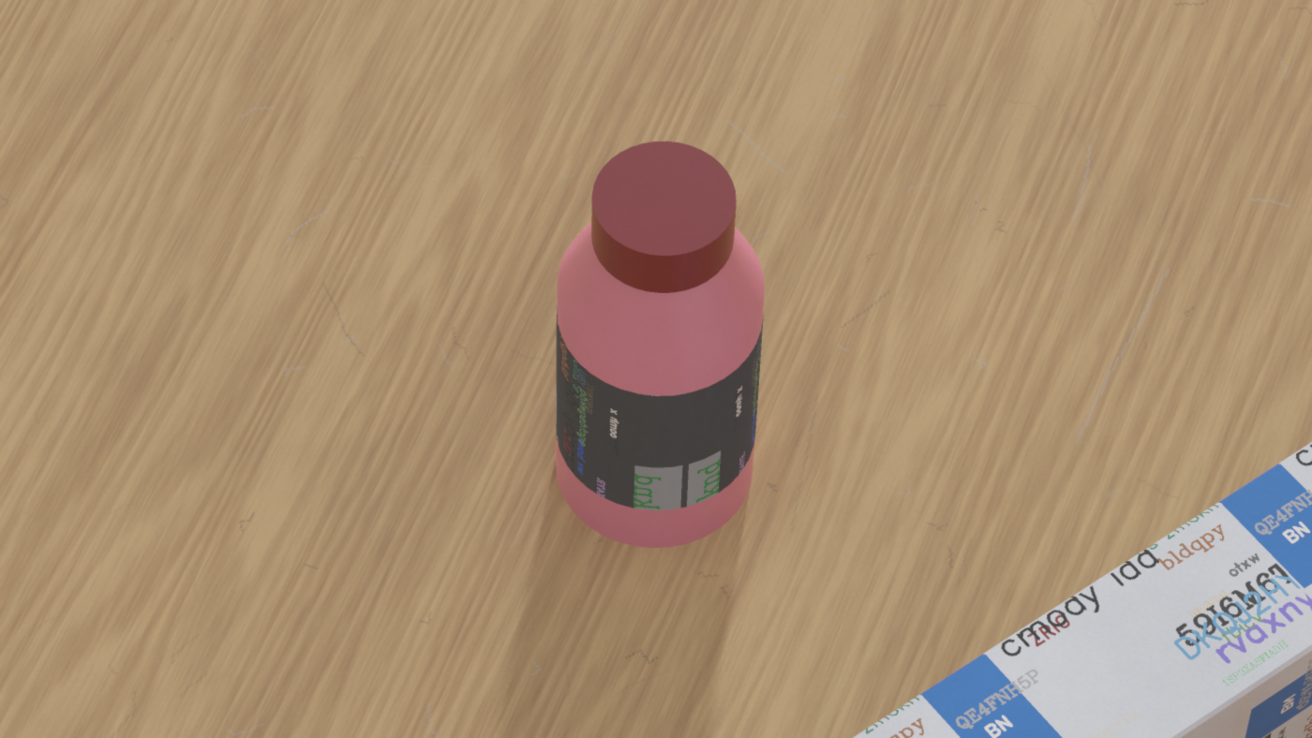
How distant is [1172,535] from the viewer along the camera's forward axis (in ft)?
3.433

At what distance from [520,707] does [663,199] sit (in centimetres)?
12.1

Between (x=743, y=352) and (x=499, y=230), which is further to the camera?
(x=499, y=230)

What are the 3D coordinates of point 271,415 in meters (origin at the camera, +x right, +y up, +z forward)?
(-0.087, -0.010, 1.111)

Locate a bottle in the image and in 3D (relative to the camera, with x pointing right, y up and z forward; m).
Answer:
(658, 351), at (0.000, 0.004, 1.035)

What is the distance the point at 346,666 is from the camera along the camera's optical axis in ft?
3.521

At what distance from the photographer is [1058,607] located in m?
1.035

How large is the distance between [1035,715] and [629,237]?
129 mm

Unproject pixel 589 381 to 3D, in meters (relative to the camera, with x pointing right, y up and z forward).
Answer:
(-0.014, -0.003, 1.051)

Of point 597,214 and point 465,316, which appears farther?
point 465,316

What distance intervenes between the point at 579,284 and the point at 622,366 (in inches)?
0.77

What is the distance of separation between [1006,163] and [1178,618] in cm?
16.1

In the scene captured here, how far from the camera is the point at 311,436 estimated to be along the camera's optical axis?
3.636 ft

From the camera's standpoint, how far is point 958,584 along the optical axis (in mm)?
1089

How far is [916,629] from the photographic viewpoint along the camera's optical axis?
1.082 meters

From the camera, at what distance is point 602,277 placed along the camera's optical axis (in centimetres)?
103.3

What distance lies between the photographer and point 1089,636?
1031 mm

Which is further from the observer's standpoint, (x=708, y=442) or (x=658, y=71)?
(x=658, y=71)
